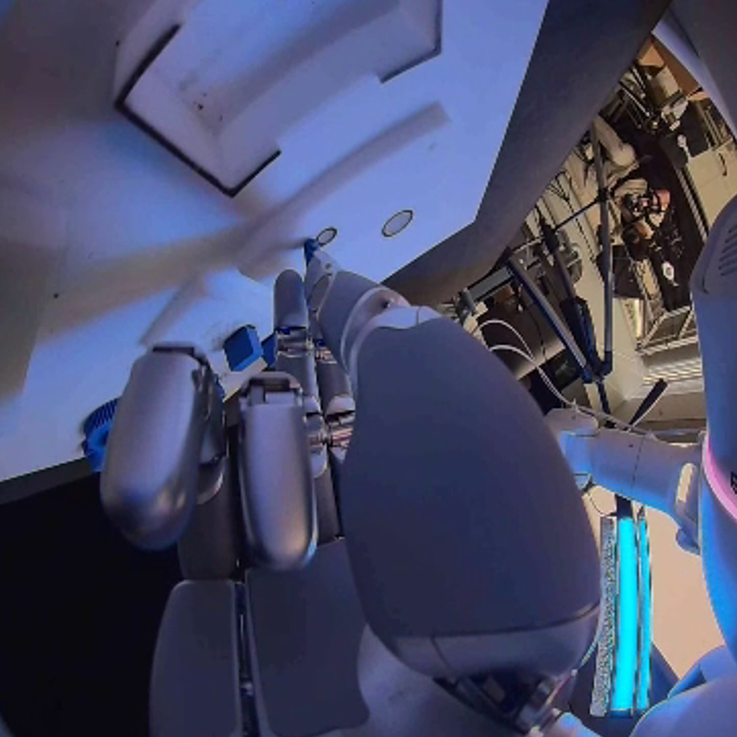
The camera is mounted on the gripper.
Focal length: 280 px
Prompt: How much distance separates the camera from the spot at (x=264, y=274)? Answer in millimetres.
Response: 141 millimetres or so.

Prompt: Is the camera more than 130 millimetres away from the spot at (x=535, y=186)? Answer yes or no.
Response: Yes

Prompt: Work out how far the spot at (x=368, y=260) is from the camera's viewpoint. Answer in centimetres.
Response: The spot at (x=368, y=260) sits about 19.8 centimetres away.

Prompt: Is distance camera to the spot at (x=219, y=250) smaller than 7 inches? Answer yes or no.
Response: Yes

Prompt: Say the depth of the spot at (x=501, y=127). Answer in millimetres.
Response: The camera is 129 millimetres from the spot at (x=501, y=127).

